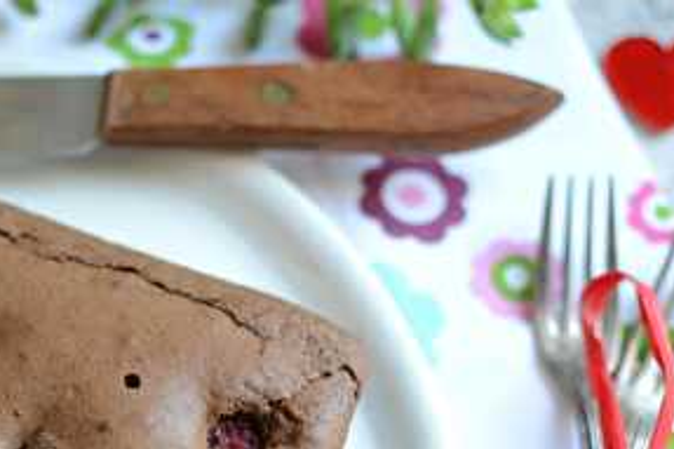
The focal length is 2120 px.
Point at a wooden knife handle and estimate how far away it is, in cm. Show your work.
Pixel: (322, 109)
Opposite edges: (106, 109), (557, 99)
Size in pixels = sqrt((557 - 106)**2 + (109 - 99)**2) = 451 px
Physical size ~ 10.5 cm
Distance = focal length * physical size / size in pixels = 2120 * 10.5 / 451 = 49.4 cm
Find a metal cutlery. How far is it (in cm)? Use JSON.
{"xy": [153, 111], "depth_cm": 48.7}
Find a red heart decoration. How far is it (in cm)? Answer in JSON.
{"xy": [665, 78], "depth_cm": 54.8}
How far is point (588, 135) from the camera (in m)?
0.52
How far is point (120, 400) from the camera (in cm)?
40.4
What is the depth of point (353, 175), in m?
0.51
